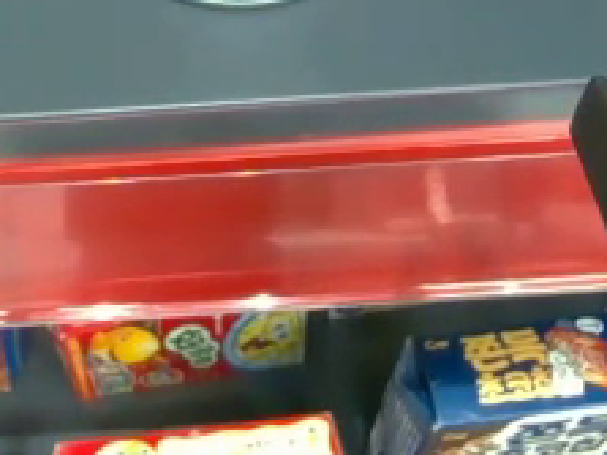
Estimate, in the real 3D scene, the distance from the point at (x=287, y=6) to the point at (x=368, y=410).
a. 79cm b. 38cm
Answer: b. 38cm
Looking at this photo, what's the depth of the point at (x=347, y=1)?
a. 21cm b. 11cm
Answer: a. 21cm
Please verify whether the lens is less than 90cm from the point at (x=319, y=388).
a. No b. Yes
Answer: b. Yes
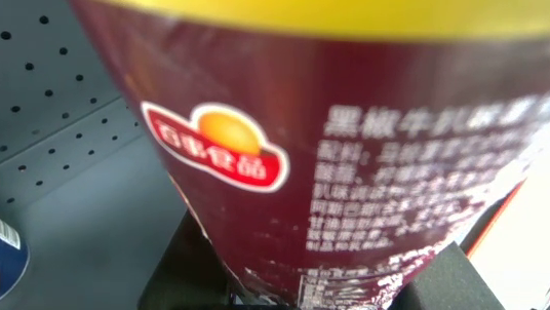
Estimate, in the real 3D scene, the distance from the point at (x=26, y=20) to the point at (x=4, y=210).
a. 16cm b. 32cm
Answer: a. 16cm
Looking at this photo, what's the depth of the point at (x=105, y=188)?
a. 16cm b. 30cm c. 9cm
Answer: b. 30cm
Please verify whether the lens is less than 10cm from the point at (x=46, y=307).
a. Yes b. No
Answer: b. No
